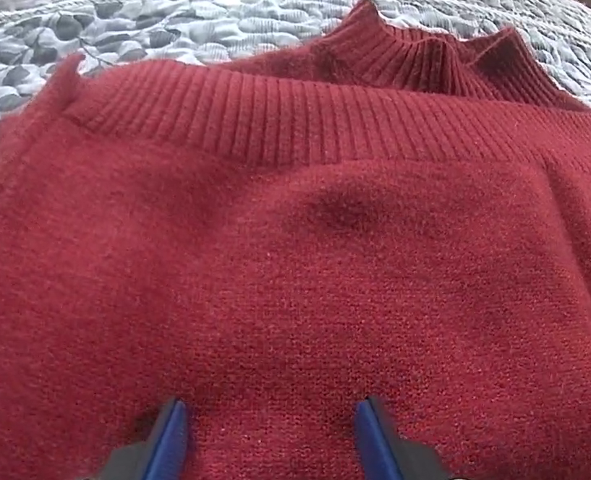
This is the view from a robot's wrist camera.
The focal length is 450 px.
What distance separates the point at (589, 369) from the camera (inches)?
Its depth is about 4.9 in.
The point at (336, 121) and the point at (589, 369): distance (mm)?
approx 145 mm
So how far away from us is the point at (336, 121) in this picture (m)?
Roughly 0.195 m.
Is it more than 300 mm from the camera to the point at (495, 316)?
no
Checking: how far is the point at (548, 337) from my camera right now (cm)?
Depth: 13.4 cm.
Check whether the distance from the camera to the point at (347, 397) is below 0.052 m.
no
